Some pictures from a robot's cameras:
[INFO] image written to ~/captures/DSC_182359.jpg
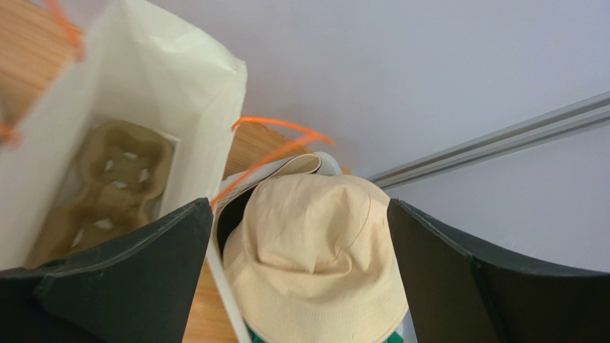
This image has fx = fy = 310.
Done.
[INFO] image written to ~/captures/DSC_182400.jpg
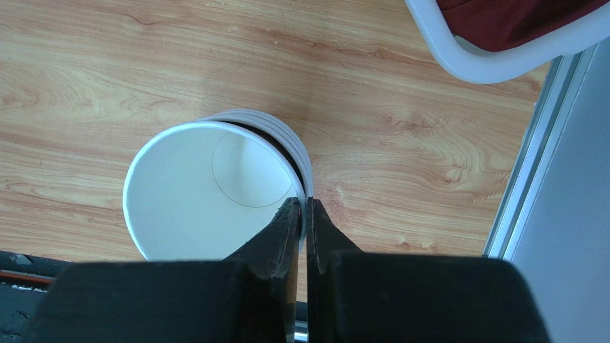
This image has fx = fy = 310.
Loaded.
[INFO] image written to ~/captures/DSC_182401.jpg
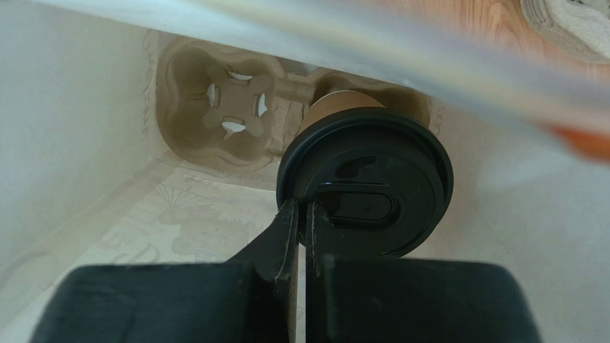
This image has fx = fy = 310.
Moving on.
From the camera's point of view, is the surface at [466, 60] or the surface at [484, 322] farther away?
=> the surface at [466, 60]
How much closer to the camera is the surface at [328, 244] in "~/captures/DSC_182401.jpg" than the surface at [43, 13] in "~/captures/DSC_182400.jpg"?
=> 17.3 cm
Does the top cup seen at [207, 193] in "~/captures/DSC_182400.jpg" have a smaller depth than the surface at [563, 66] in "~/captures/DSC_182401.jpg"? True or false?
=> true
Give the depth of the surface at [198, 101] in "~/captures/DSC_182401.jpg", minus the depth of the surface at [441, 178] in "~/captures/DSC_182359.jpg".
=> -29.6 cm
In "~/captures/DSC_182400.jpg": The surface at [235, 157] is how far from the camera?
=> 21.3 cm
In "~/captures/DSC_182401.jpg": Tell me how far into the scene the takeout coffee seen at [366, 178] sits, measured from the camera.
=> 13.7 cm
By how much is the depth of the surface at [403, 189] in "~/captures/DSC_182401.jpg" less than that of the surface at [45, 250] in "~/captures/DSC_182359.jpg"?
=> 19.9 cm
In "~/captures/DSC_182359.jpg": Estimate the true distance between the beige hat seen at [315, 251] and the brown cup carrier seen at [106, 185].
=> 27.8 cm
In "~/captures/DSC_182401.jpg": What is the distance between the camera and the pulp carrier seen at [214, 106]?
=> 29.0 cm
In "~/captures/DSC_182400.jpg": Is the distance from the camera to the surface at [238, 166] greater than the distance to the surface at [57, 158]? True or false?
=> false
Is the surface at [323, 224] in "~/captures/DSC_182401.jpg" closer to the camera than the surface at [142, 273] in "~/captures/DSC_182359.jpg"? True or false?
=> false
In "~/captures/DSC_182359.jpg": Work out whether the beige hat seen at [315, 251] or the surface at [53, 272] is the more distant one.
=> the beige hat seen at [315, 251]
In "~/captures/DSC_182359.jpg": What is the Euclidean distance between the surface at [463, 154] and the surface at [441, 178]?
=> 6.5 cm
